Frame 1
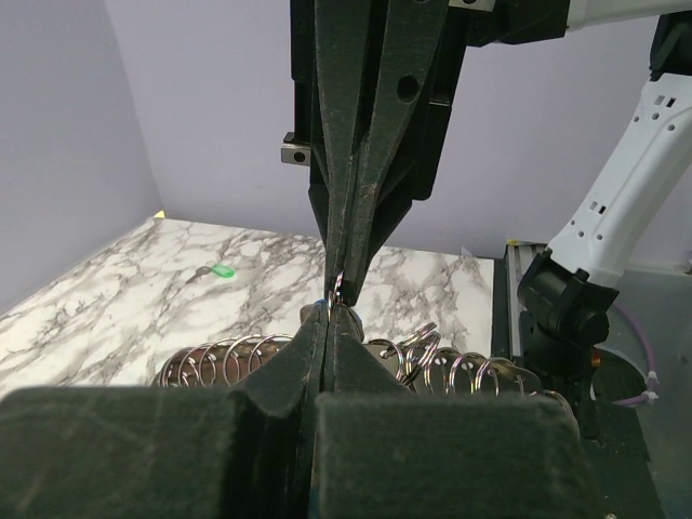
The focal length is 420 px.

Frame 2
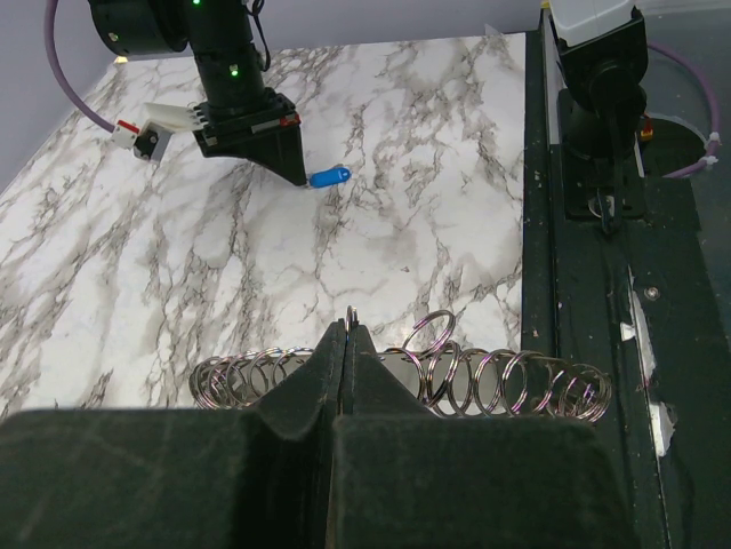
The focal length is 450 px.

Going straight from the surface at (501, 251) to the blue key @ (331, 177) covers 21.3 cm.
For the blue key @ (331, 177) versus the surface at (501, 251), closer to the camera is the surface at (501, 251).
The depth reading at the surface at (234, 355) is 41.6 cm.
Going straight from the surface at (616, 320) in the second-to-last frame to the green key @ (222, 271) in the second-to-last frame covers 61.4 cm.
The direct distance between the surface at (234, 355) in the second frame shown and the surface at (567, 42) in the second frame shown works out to 39.2 cm.
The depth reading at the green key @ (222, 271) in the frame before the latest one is 72.5 cm.
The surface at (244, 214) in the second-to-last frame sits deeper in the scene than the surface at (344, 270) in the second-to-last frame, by 74.9 cm.
